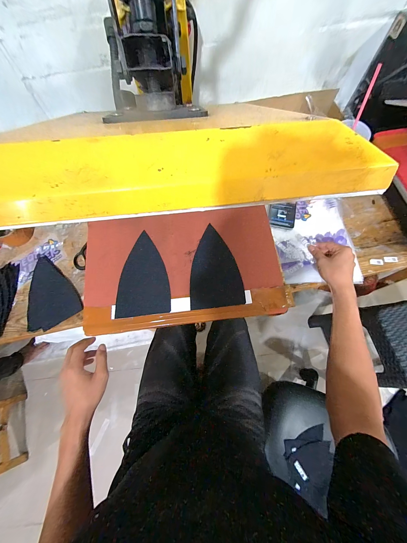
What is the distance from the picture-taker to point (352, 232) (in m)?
0.587

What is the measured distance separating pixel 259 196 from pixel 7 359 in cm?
157.1

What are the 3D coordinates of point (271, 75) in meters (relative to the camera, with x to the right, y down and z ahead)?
(0.190, -0.550, 0.586)

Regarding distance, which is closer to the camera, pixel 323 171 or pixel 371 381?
pixel 323 171

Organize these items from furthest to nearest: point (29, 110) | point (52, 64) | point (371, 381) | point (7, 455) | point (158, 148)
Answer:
point (7, 455)
point (29, 110)
point (52, 64)
point (371, 381)
point (158, 148)

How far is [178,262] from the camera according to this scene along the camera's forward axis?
41.5 cm

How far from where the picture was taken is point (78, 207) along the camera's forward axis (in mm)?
155

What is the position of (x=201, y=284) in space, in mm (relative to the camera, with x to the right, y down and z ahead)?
(-4, 24, 400)

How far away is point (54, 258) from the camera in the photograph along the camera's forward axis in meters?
0.583

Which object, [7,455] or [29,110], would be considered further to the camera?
[7,455]

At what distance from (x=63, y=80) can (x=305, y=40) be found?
610mm

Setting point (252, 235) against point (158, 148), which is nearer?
point (158, 148)

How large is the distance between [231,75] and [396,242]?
63.4 centimetres

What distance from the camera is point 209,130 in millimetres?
168

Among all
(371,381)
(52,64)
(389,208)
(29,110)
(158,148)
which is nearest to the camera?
(158,148)

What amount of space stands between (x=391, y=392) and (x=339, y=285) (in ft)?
3.537

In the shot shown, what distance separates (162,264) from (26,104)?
0.543m

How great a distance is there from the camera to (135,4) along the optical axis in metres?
0.215

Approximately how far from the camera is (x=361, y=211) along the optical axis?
0.604 meters

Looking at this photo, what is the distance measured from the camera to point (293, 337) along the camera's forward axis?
120.7 cm

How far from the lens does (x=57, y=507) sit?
333 mm

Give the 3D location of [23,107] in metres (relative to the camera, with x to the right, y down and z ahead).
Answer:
(-0.450, -0.410, 0.522)

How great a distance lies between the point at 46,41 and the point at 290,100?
63.9cm
